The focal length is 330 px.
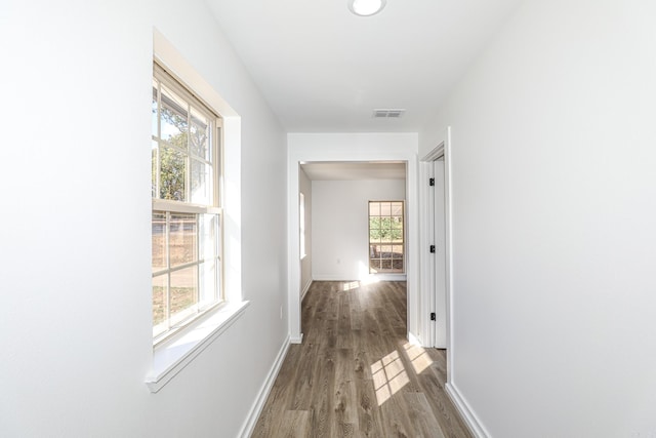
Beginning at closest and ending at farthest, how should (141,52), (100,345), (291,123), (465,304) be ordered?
(100,345), (141,52), (465,304), (291,123)

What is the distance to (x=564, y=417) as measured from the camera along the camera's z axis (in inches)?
48.0

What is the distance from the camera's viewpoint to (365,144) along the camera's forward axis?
3600mm

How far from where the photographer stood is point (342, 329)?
4023mm

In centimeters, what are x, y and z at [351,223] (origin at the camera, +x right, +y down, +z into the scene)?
(53, 9, 755)

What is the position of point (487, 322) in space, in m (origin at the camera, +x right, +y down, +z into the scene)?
(0.89, 0.58, 1.85)

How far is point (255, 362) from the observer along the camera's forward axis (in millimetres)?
2229

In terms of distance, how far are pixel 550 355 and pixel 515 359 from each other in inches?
11.6

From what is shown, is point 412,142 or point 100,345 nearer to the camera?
point 100,345

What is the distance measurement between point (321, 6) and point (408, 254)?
264cm

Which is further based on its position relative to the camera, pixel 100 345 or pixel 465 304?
pixel 465 304

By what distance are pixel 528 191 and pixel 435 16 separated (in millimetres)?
926

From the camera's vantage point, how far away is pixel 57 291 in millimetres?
711

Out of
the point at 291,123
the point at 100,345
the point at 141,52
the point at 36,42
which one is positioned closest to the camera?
the point at 36,42

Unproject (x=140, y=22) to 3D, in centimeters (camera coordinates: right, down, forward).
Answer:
(-58, -61, 101)

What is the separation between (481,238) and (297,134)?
2320 mm

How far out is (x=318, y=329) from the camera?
4.05 meters

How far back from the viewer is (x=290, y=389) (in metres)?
2.57

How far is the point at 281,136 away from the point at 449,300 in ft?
7.07

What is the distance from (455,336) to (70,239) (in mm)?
2363

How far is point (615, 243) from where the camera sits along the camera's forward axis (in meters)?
0.98

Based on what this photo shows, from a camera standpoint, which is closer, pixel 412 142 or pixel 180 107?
pixel 180 107

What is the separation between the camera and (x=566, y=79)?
1187 mm
